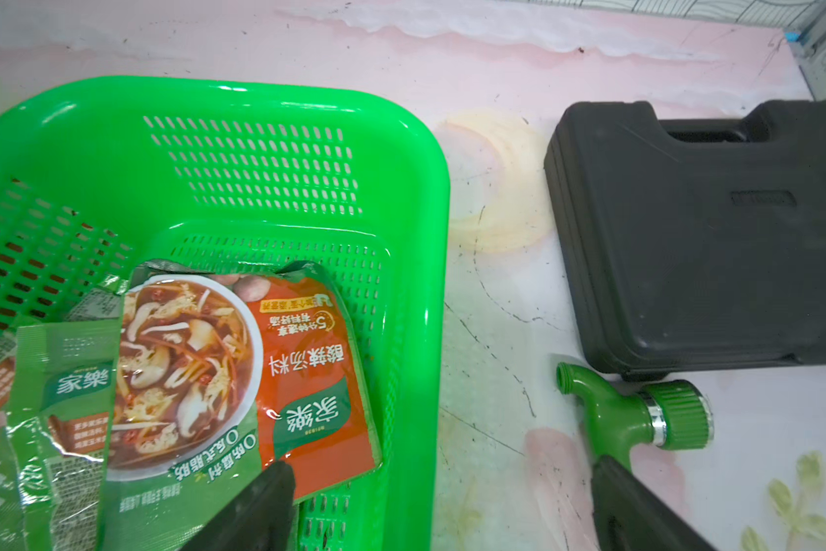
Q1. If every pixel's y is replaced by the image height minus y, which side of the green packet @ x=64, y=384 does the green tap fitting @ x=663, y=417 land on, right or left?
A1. right

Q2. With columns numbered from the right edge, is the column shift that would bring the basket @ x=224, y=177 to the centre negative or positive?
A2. negative

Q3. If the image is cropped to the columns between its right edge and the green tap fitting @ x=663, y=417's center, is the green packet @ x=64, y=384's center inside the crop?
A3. no

